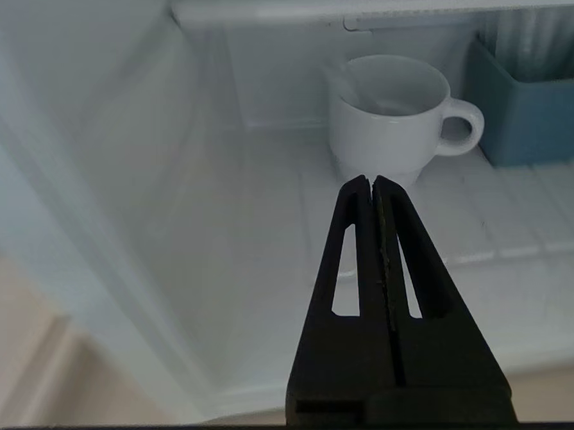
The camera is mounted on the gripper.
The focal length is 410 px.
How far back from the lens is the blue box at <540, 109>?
264 mm

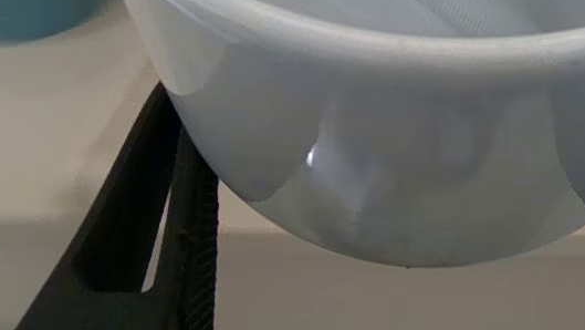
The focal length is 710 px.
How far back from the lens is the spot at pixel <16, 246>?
414 mm

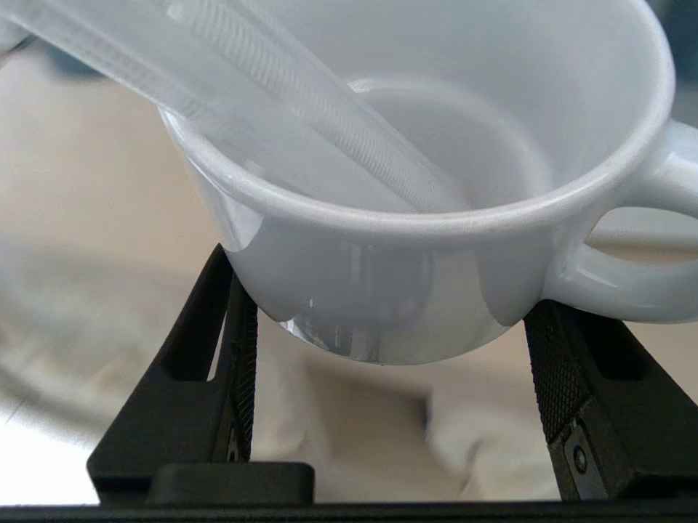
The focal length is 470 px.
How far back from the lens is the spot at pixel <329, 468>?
743 mm

